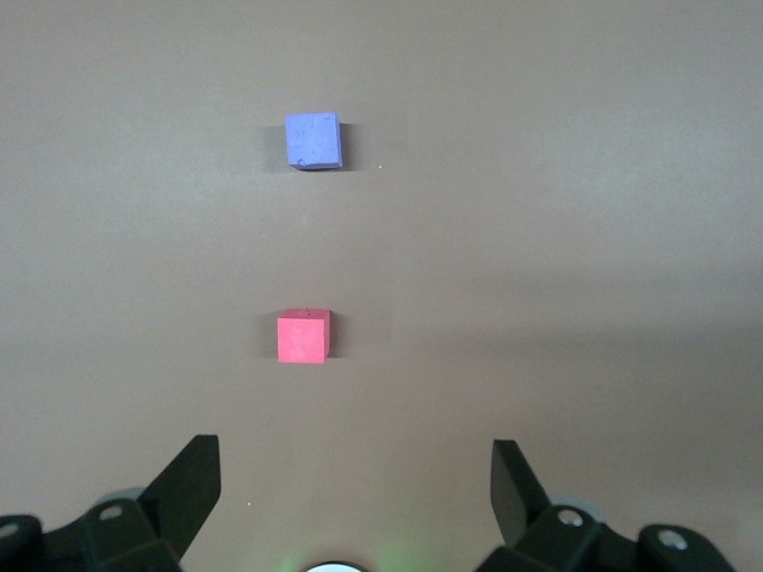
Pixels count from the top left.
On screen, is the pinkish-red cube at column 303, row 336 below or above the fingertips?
Above.
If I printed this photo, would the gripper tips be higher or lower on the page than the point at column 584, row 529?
Higher.
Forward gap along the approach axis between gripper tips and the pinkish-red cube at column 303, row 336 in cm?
43 centimeters.
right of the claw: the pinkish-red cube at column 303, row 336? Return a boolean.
False
